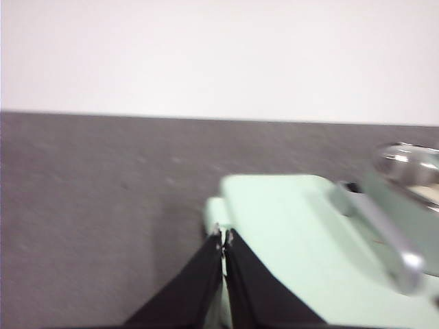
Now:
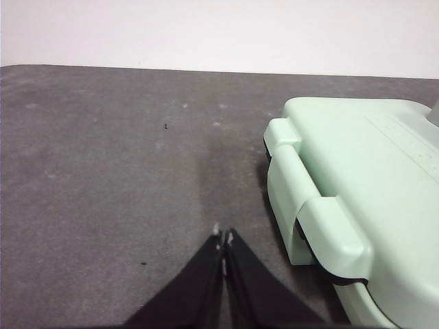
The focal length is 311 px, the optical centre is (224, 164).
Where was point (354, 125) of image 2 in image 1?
[270, 208]
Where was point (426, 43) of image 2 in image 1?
[351, 96]
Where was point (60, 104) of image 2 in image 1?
[25, 163]
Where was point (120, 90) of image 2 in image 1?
[82, 143]
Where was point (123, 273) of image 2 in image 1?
out of view
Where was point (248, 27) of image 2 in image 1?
[200, 82]
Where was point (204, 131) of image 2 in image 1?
[158, 190]
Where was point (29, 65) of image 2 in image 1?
out of view
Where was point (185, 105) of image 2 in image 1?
[142, 160]
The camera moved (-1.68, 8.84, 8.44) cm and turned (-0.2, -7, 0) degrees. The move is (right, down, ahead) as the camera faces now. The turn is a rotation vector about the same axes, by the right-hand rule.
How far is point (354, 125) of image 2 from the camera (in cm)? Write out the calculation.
In image 1: (270, 208)
Lens distortion: small
Corrected for the turn = (270, 208) rotated by (0.2, 7, 0) degrees = (310, 208)
Shift in y = 208 - 125 = 83 px
Pixels from centre = 208 - 164 = 44 px
Depth = (focal length * move down - pixels from centre * move ahead) / shift = (311 * 8.84 - 44 * 8.44) / 83 = (2749.24 - 371.36) / 83 = 2377.88 / 83 = 28.6 cm
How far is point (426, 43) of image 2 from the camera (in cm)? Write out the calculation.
In image 1: (351, 96)
Lens distortion: small
Corrected for the turn = (351, 96) rotated by (0.2, 7, 0) degrees = (398, 91)
Shift in y = 91 - 43 = 48 px
Pixels from centre = 91 - 164 = -73 px
Depth = (focal length * move down - pixels from centre * move ahead) / shift = (311 * 8.84 - (-73) * 8.44) / 48 = (2749.24 - (-616.12)) / 48 = 3365.36 / 48 = 70.1 cm
